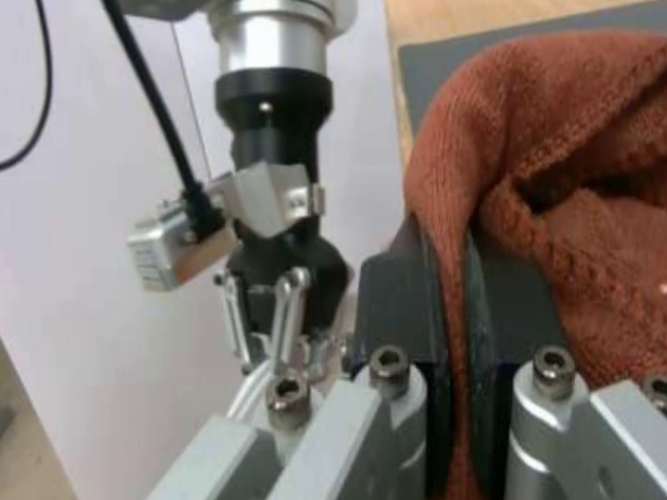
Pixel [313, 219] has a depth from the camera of 29.0 centimetres.
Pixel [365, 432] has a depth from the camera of 7.2 centimetres.
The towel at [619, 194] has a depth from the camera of 14.4 centimetres.
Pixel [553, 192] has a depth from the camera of 13.4 centimetres.
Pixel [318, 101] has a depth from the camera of 30.1 centimetres.
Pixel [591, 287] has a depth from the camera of 12.0 centimetres.
